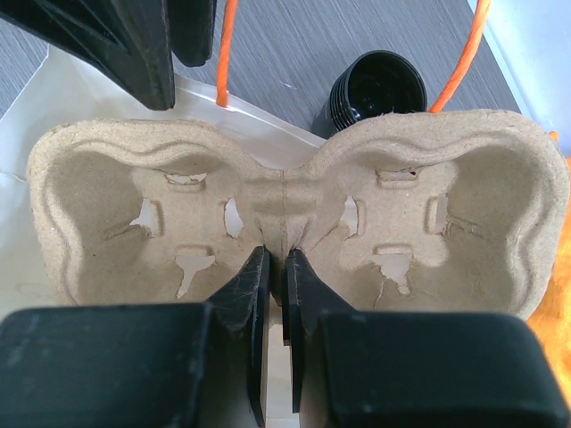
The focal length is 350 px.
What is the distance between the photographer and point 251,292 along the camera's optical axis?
93mm

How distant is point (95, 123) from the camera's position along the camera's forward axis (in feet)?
0.424

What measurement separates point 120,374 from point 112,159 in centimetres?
13.5

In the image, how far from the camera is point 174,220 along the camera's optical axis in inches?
6.97

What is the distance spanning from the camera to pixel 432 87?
498 millimetres

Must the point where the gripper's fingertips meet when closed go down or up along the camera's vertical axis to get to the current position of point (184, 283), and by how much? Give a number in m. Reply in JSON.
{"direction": "down", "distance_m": 0.019}

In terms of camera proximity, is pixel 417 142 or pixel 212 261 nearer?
pixel 417 142

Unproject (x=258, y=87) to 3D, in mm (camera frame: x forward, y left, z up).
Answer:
(428, 35, 155)

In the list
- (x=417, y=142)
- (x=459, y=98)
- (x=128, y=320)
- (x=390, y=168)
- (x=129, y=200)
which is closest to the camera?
(x=128, y=320)

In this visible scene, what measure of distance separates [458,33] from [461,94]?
0.093m

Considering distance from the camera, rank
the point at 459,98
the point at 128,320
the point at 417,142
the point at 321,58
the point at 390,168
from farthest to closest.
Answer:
the point at 459,98, the point at 321,58, the point at 390,168, the point at 417,142, the point at 128,320

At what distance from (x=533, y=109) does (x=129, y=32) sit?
63.5cm

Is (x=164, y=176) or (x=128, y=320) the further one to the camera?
(x=164, y=176)

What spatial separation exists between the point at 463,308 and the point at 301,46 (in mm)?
390

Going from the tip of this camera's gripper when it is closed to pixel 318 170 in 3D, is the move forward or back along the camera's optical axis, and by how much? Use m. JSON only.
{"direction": "back", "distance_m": 0.022}

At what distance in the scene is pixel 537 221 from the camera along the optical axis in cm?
13.5

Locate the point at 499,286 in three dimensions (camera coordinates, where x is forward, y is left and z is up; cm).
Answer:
(14.9, -9.1, -3.1)

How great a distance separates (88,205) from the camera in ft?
0.503

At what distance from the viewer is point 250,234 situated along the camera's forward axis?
0.494 ft

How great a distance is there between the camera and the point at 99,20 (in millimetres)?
106

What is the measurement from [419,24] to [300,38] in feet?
0.616

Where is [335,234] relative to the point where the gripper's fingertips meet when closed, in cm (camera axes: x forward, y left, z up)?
(2.1, -2.7, 0.8)

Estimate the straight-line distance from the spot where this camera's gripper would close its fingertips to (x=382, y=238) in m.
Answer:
0.057

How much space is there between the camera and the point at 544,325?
0.408 meters

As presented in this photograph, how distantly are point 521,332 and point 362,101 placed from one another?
1.341 ft

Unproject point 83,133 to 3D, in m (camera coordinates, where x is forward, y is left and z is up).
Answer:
(0.130, 0.077, 0.030)
